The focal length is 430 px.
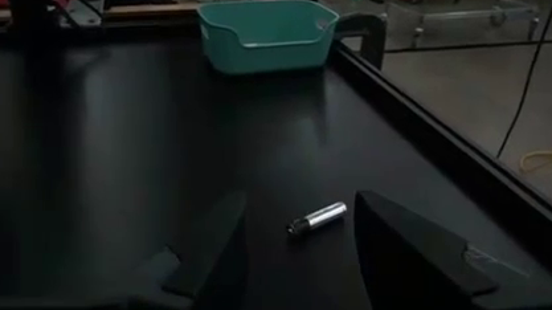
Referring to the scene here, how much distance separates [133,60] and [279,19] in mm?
194

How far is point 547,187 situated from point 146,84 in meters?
1.795

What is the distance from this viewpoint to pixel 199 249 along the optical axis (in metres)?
0.072

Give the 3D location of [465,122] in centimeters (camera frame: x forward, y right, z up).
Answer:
(213.2, 92.1, 16.0)

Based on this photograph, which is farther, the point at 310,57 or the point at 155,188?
the point at 310,57

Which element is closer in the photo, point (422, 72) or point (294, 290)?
point (294, 290)

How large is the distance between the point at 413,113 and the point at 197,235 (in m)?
0.354

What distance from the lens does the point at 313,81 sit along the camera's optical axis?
48.7 centimetres

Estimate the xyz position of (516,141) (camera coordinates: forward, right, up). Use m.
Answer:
(2.053, 1.125, 0.067)

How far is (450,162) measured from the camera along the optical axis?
0.351 meters

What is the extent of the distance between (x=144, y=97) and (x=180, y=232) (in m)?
0.200

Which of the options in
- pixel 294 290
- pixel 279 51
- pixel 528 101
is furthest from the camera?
pixel 528 101

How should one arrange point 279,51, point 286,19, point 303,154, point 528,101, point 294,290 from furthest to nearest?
point 528,101, point 286,19, point 279,51, point 303,154, point 294,290

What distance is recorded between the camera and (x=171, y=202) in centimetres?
29.6

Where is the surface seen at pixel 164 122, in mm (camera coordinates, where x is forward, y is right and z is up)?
(388, -102, 30)

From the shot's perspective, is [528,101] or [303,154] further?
[528,101]

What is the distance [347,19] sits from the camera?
1.795 ft

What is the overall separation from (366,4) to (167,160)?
3664mm

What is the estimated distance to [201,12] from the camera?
50.6cm

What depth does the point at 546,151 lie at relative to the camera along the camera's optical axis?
197.7 centimetres

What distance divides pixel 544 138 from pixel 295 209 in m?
2.182

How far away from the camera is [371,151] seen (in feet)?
1.211

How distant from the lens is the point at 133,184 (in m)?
0.309
